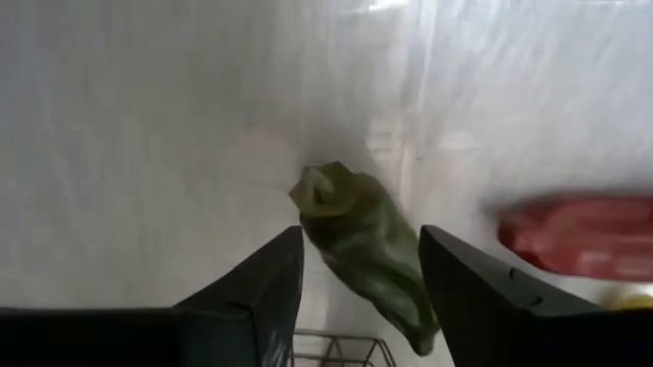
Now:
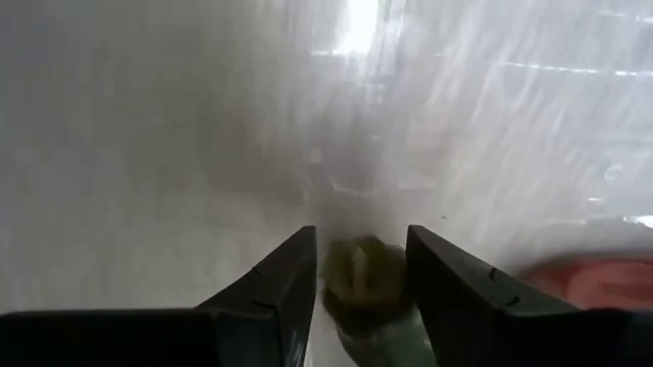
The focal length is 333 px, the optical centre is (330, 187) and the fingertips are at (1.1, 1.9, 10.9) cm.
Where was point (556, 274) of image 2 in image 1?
[538, 210]
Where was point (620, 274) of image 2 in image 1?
[602, 210]
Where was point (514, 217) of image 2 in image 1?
[492, 155]
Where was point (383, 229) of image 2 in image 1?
[355, 160]
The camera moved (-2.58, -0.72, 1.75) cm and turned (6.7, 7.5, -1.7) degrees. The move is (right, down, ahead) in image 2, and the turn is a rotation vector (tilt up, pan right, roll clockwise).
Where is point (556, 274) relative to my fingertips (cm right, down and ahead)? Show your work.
Same point in image 1: (538, 210)
Lens distortion: small
Corrected for the turn = (538, 210) rotated by (-6.7, -7.5, 1.7) degrees = (483, 252)
Parallax in x = 483 - 556 = -73 px
Pixels from centre = 483 - 330 = 153 px
Depth = (focal length * move right - pixels from centre * move ahead) / parallax = (333 * (-2.58) - 153 * 1.75) / (-73) = (-859.14 - 267.75) / (-73) = -1126.89 / (-73) = 15.4 cm
Right of the camera ~ 10.6 cm
Down from the camera ~ 4.1 cm
Offset = (right, down, depth) - fingertips = (10.6, 4.1, 15.4) - (1.1, 1.9, 10.9) = (9.5, 2.2, 4.5) cm
Between the fingers? no
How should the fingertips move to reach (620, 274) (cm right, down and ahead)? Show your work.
Same point in image 1: (602, 210)
Lens distortion: small
Corrected for the turn = (602, 210) rotated by (-6.7, -7.5, 1.7) degrees = (538, 253)
Parallax in x = 538 - 620 = -82 px
Pixels from centre = 538 - 330 = 208 px
Depth = (focal length * move right - pixels from centre * move ahead) / parallax = (333 * (-2.58) - 208 * 1.75) / (-82) = (-859.14 - 364) / (-82) = -1223.14 / (-82) = 14.9 cm
Right of the camera ~ 13.2 cm
Down from the camera ~ 4.0 cm
Offset = (right, down, depth) - fingertips = (13.2, 4.0, 14.9) - (1.1, 1.9, 10.9) = (12.1, 2.1, 4.0) cm
Between the fingers? no
